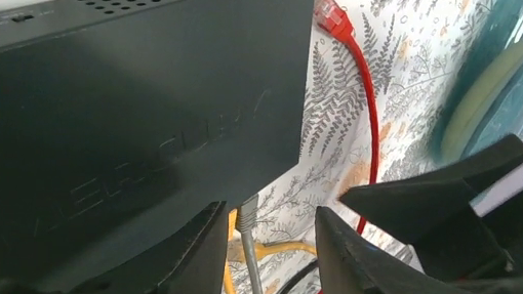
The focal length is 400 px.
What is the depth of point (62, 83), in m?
0.101
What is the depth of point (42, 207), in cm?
11.2
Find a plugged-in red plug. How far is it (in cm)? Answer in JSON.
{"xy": [330, 16], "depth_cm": 19.8}
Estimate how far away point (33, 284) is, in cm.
12.1
